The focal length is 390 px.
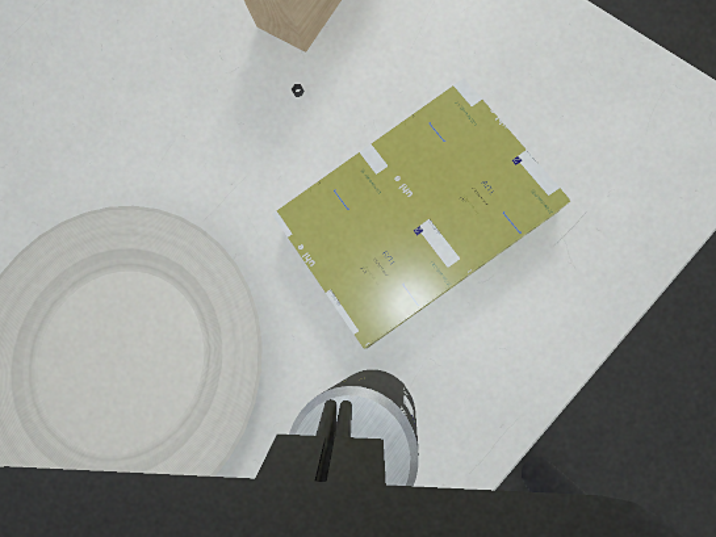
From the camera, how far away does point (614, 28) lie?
1.107 ft

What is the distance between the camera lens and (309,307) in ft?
1.076

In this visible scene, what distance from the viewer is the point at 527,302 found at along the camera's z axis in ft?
1.003

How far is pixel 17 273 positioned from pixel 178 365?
0.548ft

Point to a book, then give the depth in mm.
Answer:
(418, 212), 303 mm

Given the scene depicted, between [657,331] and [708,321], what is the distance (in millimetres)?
132

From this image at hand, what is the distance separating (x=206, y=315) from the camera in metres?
0.331

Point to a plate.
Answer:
(114, 349)

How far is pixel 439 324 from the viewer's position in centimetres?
31.2

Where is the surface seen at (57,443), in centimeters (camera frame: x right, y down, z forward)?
(-24.8, 14.5, 32.9)

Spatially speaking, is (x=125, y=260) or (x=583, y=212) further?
(x=125, y=260)

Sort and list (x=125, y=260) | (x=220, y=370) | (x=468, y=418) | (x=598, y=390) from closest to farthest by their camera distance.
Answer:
(x=468, y=418)
(x=220, y=370)
(x=125, y=260)
(x=598, y=390)

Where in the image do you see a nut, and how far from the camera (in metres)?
[297, 87], 0.364 metres

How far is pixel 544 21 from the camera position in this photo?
0.347 meters

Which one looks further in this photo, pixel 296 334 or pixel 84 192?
pixel 84 192

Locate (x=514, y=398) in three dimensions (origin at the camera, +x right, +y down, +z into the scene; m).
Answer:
(0.119, 0.100, 0.294)

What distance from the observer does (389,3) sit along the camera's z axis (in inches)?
14.57

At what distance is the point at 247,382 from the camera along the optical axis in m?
0.307

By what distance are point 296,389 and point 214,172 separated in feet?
0.675

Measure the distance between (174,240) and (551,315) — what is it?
31.5 cm
